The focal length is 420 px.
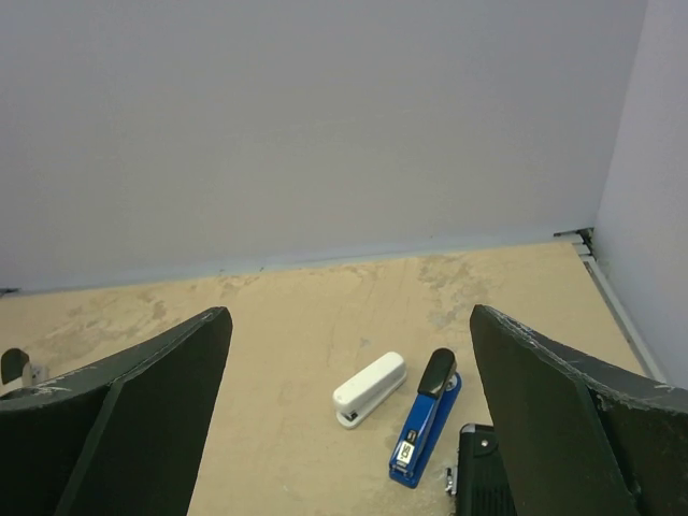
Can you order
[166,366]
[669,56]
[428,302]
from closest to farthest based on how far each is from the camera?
[166,366], [669,56], [428,302]

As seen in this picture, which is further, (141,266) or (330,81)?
(141,266)

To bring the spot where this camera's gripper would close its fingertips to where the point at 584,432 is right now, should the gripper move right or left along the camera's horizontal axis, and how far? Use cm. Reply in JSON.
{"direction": "right", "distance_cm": 4.4}

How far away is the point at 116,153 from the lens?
2.184ft

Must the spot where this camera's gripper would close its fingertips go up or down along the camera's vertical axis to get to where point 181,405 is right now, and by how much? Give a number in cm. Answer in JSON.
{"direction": "down", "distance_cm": 1.8}

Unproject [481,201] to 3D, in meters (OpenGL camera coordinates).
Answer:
(0.210, 0.103, -0.691)

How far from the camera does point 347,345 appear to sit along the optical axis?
1.982 ft

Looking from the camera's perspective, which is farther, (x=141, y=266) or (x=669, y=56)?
(x=141, y=266)

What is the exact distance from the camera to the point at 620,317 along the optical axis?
569 millimetres

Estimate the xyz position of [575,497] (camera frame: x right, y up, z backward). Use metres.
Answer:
(0.043, -0.045, -0.080)

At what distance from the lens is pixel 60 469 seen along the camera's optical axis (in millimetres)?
64

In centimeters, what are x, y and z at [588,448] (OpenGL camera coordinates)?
(4.2, -3.3, -7.5)

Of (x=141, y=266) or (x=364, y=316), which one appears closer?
(x=364, y=316)

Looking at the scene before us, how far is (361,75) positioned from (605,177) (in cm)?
40.9

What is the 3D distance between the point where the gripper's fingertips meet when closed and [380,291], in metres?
0.53

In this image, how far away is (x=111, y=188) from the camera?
27.94 inches

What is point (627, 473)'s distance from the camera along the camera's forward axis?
0.07 m

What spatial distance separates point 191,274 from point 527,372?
0.78m

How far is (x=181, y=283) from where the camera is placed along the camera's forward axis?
0.78 meters

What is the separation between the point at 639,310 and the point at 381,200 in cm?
40.4

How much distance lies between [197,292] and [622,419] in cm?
75.8

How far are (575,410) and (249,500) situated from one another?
0.47 metres

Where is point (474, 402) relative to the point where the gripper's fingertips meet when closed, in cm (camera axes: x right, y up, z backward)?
(14.7, -14.7, -35.5)

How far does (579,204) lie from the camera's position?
68.6 cm

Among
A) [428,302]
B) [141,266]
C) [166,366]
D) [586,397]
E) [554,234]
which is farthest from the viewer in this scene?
[141,266]

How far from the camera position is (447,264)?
0.70 meters

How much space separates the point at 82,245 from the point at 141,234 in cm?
13.0
